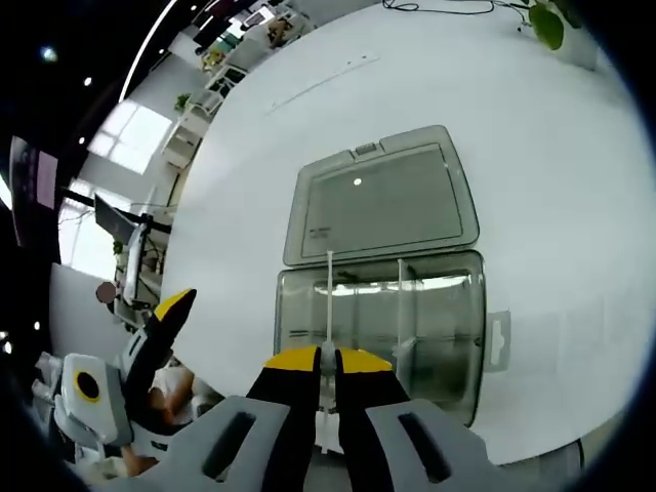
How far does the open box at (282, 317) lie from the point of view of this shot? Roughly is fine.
18 centimetres
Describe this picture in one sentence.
A gripper with yellow-tipped black fingers holds a thin white stick-like item over an open, smoky clear plastic box on a white table, with an office-like room in the background.
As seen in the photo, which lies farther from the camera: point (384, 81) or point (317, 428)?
Point (384, 81)
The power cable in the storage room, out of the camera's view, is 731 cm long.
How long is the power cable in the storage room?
731 cm
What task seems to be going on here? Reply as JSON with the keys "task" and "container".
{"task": "placing a thin white stick-like item into a box or taking it out", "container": "open smoky clear plastic box"}
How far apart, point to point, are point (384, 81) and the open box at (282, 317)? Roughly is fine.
34 centimetres
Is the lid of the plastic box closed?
No, it's open.
